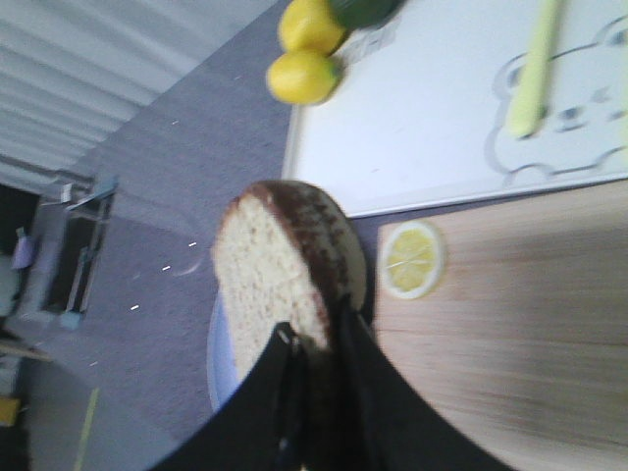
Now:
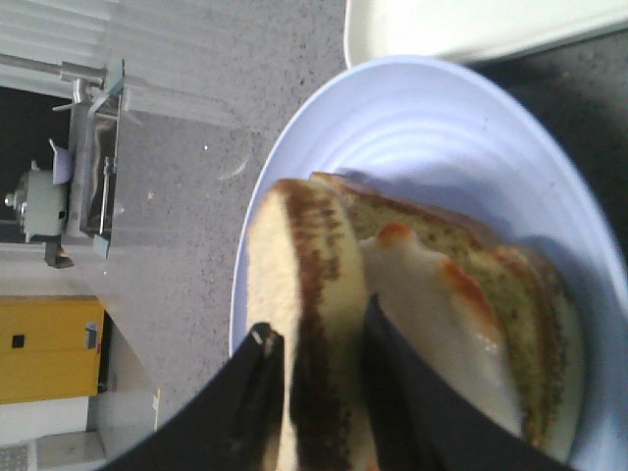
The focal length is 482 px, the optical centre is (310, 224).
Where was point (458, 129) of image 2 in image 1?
hidden
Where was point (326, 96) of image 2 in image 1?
hidden
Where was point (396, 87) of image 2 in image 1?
hidden
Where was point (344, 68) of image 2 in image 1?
hidden
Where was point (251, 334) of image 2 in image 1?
on the gripper
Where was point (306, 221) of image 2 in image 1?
moved
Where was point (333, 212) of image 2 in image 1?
moved
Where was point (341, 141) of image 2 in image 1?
hidden
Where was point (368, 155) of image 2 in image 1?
hidden
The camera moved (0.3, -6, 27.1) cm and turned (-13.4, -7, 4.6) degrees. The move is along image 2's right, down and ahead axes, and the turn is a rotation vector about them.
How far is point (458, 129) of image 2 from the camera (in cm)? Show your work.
Same point in image 1: hidden, so can't triangulate
Estimated depth ~ 16.5 cm
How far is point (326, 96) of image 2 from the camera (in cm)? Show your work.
Same point in image 1: hidden, so can't triangulate
Estimated depth ~ 19.9 cm
